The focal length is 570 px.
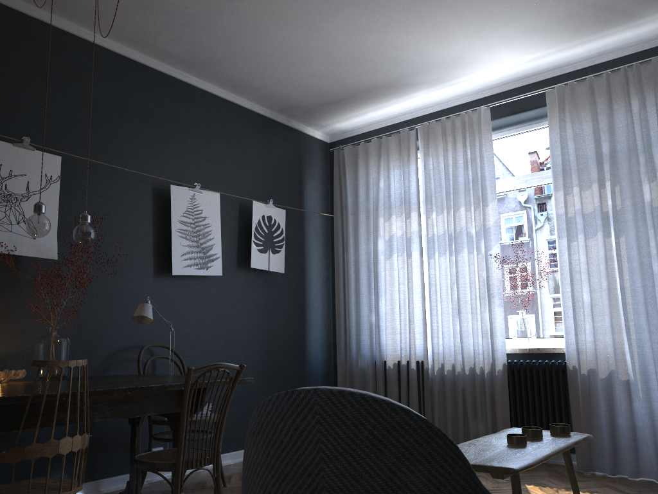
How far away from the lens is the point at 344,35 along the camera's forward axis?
3948 millimetres

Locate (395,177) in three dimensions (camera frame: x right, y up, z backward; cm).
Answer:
(60, 70, -512)

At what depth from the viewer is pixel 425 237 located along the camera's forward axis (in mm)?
4846

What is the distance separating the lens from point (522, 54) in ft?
14.0

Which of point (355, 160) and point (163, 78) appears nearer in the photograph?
point (163, 78)

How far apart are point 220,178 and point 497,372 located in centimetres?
266

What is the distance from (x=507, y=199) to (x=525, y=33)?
139cm

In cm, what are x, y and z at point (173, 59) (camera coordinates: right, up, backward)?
(-116, 146, -423)

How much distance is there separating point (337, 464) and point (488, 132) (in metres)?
4.07

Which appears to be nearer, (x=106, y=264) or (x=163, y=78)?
(x=106, y=264)

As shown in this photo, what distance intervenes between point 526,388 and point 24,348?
11.2 ft

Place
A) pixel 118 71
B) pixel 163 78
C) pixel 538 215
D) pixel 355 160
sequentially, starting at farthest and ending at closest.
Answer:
pixel 355 160, pixel 538 215, pixel 163 78, pixel 118 71

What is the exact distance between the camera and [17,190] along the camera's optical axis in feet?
10.8

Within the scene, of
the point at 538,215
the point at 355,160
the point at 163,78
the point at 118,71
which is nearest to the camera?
the point at 118,71

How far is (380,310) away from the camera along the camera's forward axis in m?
5.10

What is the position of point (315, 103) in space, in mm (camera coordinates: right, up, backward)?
(-117, 1348, -5052)

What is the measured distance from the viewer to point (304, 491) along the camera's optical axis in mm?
1008

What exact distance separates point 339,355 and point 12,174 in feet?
10.1

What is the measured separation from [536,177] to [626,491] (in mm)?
2428

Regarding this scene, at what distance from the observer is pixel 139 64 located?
4152 millimetres

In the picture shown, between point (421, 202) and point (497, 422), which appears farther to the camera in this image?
point (421, 202)

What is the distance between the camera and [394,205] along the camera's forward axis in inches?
202

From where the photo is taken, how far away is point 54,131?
3.59 meters
